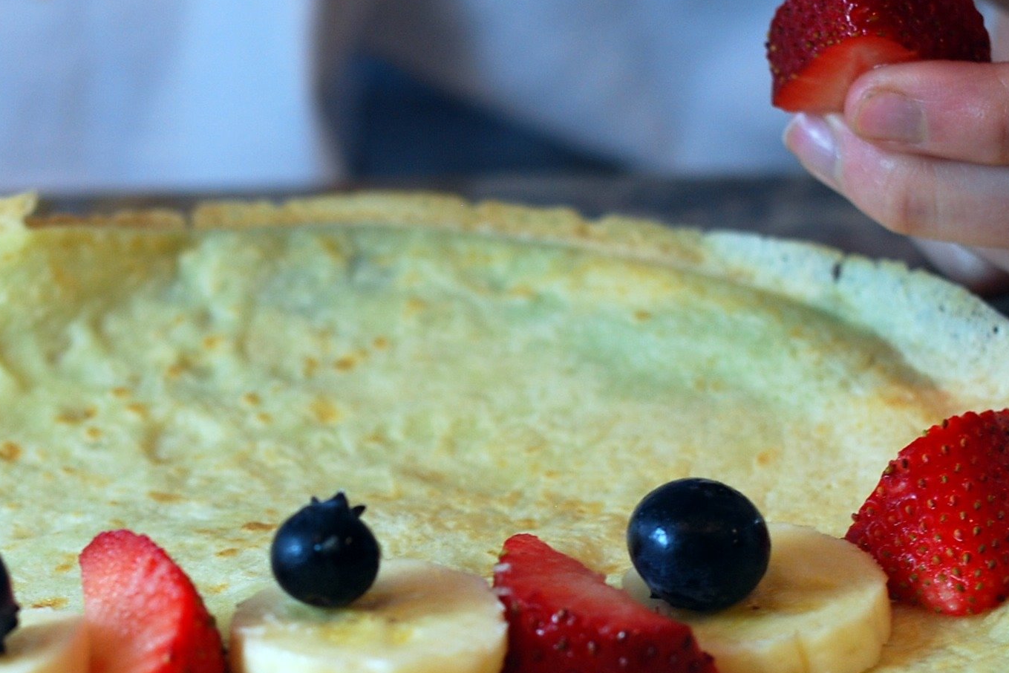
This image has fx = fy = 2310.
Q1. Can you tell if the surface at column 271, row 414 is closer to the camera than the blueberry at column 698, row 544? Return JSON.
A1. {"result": false}

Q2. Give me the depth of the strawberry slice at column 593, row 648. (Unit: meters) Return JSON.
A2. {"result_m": 0.252}

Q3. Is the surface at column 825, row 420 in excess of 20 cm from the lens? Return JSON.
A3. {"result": true}

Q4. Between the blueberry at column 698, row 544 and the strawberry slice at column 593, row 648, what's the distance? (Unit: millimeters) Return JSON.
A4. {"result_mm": 18}

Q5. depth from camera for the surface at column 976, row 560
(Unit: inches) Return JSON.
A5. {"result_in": 10.9}

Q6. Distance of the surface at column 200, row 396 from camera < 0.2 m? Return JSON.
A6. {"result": false}

